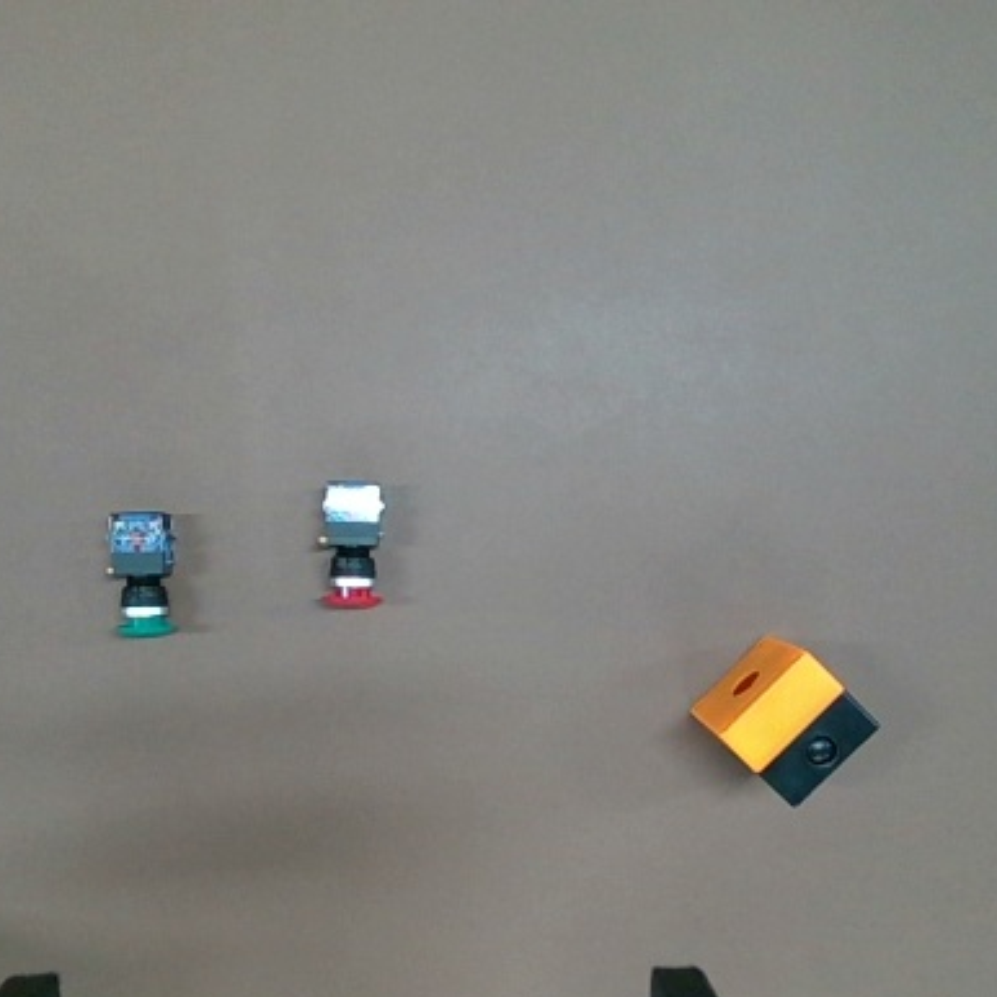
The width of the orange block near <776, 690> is 7.1 cm.
